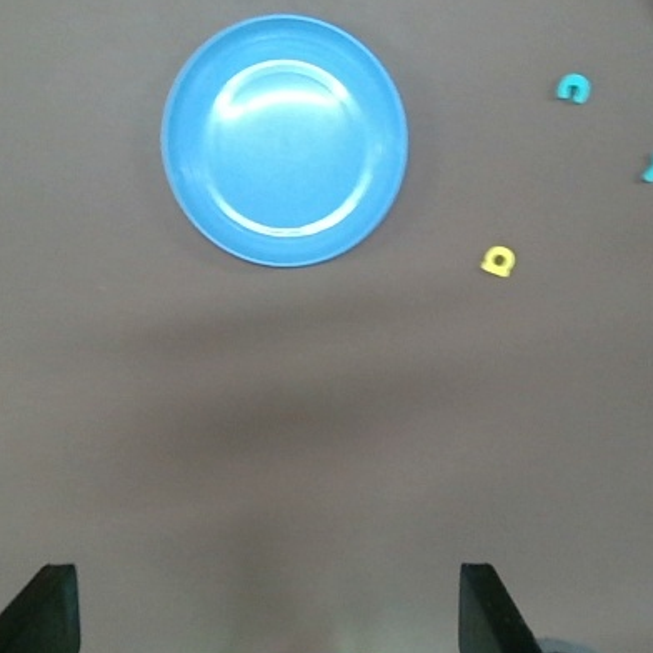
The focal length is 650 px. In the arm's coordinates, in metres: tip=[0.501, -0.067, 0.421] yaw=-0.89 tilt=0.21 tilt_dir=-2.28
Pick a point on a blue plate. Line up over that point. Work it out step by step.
Blue plate: at (285, 119)
Going straight down, the gripper lands at: (279, 267)
Offset right in the image: about 0.009 m
Offset up in the image: about 0.121 m
Image right, in the arm's axes = (cos(yaw), sin(yaw)) = (cos(-0.89), sin(-0.89)) = (0.629, -0.777)
Image up, in the arm's axes = (-sin(yaw), cos(yaw)) = (0.777, 0.629)
Move = offset right * image right + offset up * image up = 0.009 * (0.629, -0.777) + 0.121 * (0.777, 0.629) = (0.100, 0.069) m
Target = tip + move = (0.501, -0.067) + (0.100, 0.069) = (0.601, 0.002) m
Length of the move = sqrt(0.100^2 + 0.069^2) = 0.121 m
Lined up before the move (within 0.02 m)? 0.121 >= 0.02, so no
